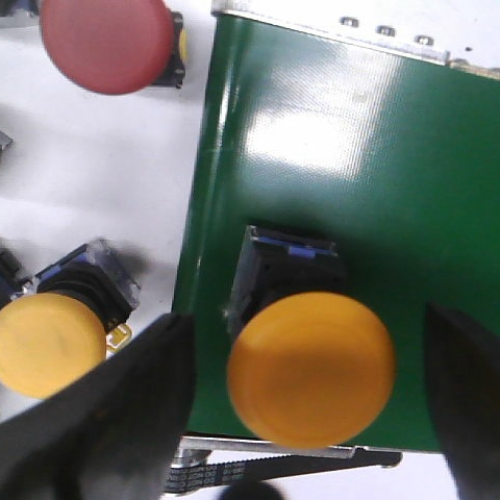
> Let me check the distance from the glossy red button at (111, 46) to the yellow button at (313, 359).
~111 mm
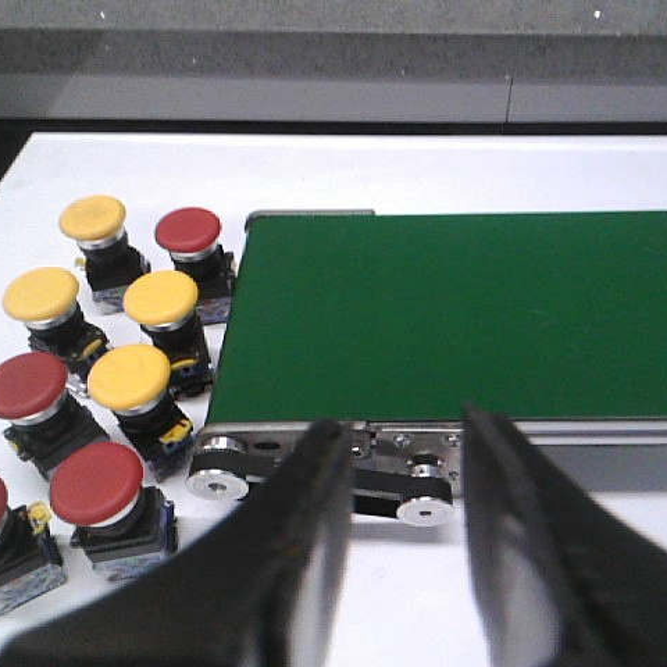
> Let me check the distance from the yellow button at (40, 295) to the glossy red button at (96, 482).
~126 mm
